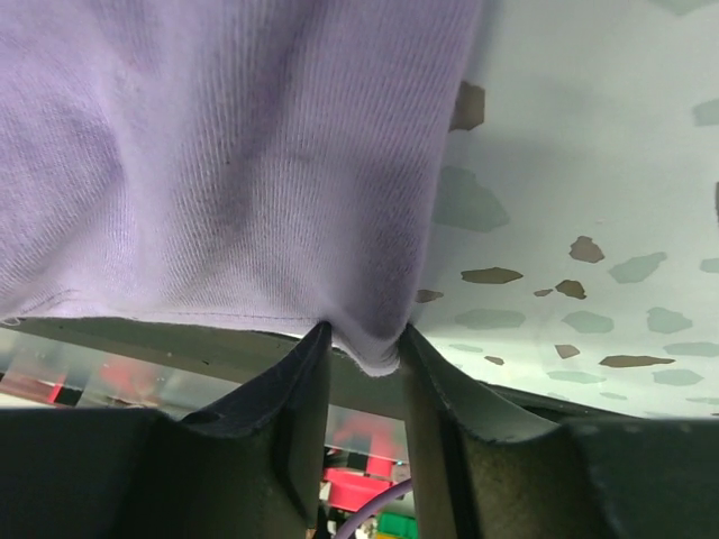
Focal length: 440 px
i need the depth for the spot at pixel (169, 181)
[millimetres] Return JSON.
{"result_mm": 80}

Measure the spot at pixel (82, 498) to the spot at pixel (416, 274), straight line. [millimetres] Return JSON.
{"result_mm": 78}

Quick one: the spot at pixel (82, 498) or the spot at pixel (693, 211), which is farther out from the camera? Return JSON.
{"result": "spot at pixel (693, 211)"}

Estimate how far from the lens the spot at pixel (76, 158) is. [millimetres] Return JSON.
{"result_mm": 83}

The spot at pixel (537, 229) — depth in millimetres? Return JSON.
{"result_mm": 84}

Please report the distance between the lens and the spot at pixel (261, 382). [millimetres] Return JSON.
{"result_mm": 92}

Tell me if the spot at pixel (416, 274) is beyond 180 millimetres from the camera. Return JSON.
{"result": false}

